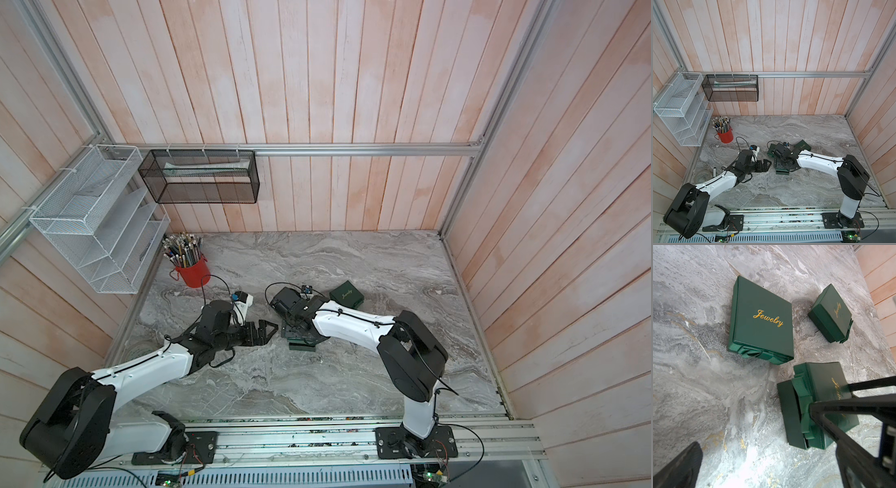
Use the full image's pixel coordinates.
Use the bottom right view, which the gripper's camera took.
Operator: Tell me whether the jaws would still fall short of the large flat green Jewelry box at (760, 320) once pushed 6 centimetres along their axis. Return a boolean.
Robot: true
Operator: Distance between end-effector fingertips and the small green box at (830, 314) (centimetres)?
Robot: ~24.6 centimetres
